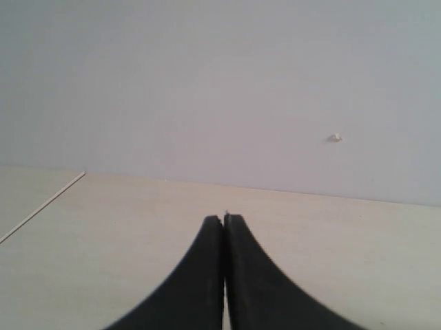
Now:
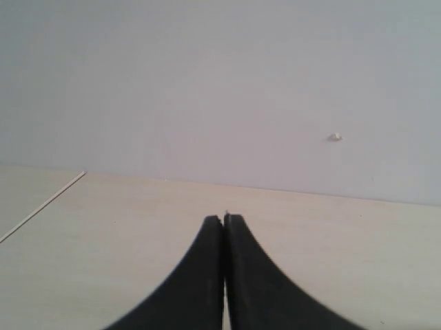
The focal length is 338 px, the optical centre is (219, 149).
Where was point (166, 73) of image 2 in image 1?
[166, 74]
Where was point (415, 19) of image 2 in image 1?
[415, 20]
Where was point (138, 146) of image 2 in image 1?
[137, 146]
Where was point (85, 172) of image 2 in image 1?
[84, 172]
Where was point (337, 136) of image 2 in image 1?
[337, 137]
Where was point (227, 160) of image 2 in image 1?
[226, 160]
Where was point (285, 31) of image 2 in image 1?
[285, 31]
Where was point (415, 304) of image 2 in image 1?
[414, 304]
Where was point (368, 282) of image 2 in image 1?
[367, 283]
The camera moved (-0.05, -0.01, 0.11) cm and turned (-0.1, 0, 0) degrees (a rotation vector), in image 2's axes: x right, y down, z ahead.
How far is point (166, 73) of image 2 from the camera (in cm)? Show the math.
In image 1: (166, 74)
Lens distortion: small
With the camera's turn undone = (166, 74) rotated by (0.1, 0, 0) degrees = (166, 73)
Shift in x = 166 - 166 = 0 px, too small to triangulate
Depth by eye: about 63.1 cm
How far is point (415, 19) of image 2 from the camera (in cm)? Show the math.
In image 1: (415, 20)
Lens distortion: small
With the camera's turn undone = (415, 20) rotated by (0.1, 0, 0) degrees = (415, 19)
Shift in x = 415 - 415 = 0 px, too small to triangulate
Depth by eye: about 54.7 cm
